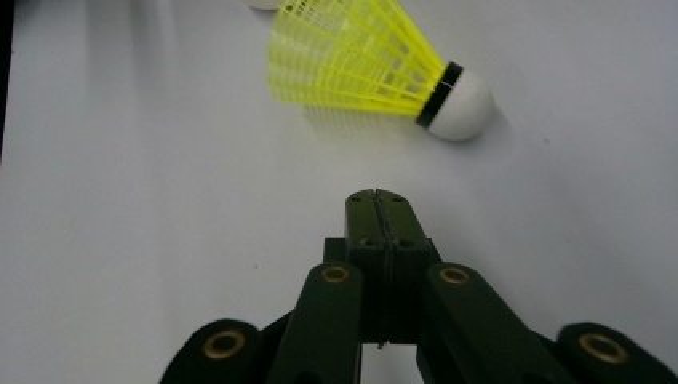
Q: How much distance separates the camera from the spot at pixel <587, 82>?
A: About 5.6in
Q: Between the spot at pixel <579, 274> and the spot at pixel <520, 52>, which is at greater depth?
A: The spot at pixel <520, 52>
Q: How far is the spot at pixel <606, 64> away from the spot at pixel <675, 271>?
A: About 3.3in
Q: Is the separation between the spot at pixel <675, 271> and the camera under 8in? (Y/N)
A: Y
Q: I need to know which of the spot at pixel <98, 205> and the spot at pixel <606, 64> is farther from the camera.
A: The spot at pixel <98, 205>
Q: Q: distance between the spot at pixel <293, 234> and the spot at pixel <520, 52>?
A: About 5.1in
